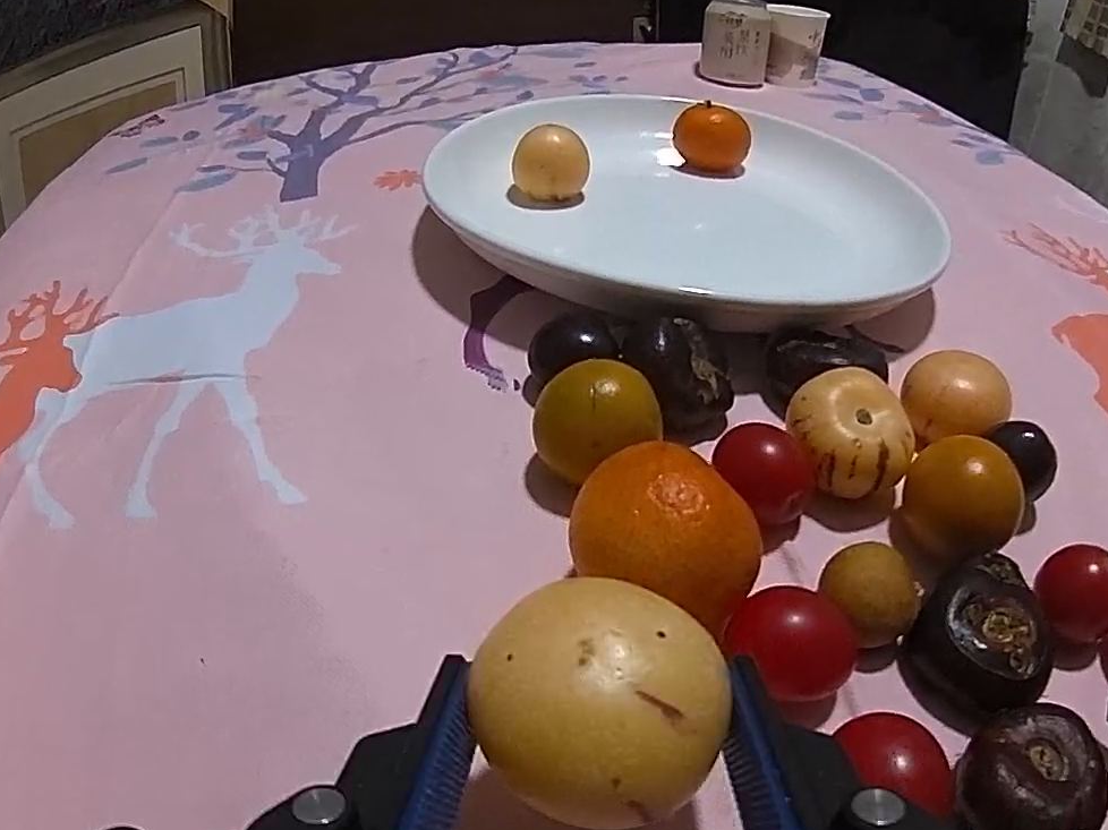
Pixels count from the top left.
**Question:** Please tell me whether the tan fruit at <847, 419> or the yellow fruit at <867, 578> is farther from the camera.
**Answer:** the tan fruit

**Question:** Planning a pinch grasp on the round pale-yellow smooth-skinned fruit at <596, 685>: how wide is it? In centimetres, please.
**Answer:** around 4.0 cm

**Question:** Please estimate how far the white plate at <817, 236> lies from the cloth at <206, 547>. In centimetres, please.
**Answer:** around 31.0 cm

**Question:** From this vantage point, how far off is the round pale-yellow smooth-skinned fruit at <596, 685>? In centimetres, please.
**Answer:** around 9.8 cm

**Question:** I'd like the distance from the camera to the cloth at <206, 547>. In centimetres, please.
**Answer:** around 18.0 cm

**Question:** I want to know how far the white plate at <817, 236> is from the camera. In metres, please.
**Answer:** around 0.328 m

